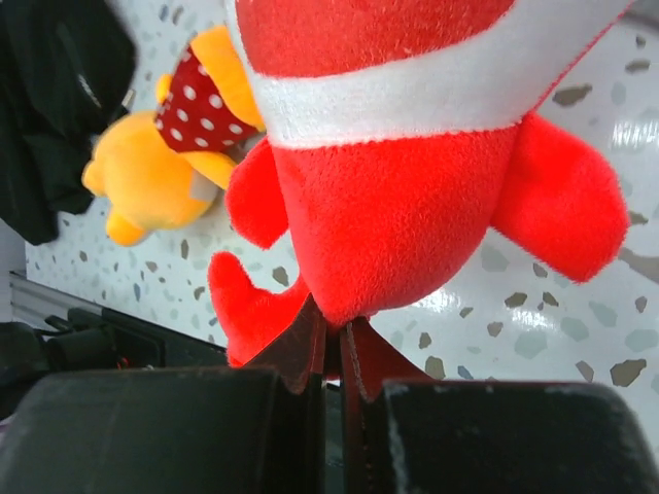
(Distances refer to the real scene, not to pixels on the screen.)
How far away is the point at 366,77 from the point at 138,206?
298 mm

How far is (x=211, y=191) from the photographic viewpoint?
13.88 inches

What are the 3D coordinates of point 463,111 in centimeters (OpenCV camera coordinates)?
(2.8, -3.1, 8.8)

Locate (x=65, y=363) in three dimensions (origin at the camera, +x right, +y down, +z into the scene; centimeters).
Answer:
(-28.7, 11.6, 42.1)

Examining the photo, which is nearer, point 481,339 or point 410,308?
point 481,339

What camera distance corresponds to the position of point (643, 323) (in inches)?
8.56

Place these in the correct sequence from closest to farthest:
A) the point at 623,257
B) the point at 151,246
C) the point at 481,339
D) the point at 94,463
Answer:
the point at 94,463 → the point at 623,257 → the point at 481,339 → the point at 151,246

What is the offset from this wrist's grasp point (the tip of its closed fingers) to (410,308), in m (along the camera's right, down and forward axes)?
(0.053, 0.021, 0.139)

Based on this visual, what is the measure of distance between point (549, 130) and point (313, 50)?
0.07 m

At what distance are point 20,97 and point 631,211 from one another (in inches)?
24.92

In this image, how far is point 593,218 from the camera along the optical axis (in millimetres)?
105

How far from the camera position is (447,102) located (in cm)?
8.6

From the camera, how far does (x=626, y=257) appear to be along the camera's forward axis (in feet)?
0.72

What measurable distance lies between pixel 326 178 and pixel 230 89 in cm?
22.9

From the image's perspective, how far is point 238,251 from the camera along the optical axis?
1.230 feet

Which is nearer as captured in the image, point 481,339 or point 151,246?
point 481,339

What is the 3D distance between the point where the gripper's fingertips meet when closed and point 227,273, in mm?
44

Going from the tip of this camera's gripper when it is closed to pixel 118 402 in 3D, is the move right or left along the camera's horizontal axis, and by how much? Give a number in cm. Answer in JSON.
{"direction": "left", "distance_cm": 1.6}

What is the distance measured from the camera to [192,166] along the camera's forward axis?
33.1cm

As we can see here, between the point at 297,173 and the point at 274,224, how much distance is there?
5.4 cm

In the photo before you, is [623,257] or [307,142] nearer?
[307,142]

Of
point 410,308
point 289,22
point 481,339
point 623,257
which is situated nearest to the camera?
point 289,22

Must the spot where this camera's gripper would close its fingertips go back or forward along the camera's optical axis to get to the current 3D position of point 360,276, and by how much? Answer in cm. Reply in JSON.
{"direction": "back", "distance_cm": 4.6}

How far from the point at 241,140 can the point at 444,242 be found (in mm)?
256

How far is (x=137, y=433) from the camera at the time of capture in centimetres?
3.1

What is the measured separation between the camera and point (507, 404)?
3.2 centimetres

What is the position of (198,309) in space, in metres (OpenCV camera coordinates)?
(-0.142, 0.057, 0.410)
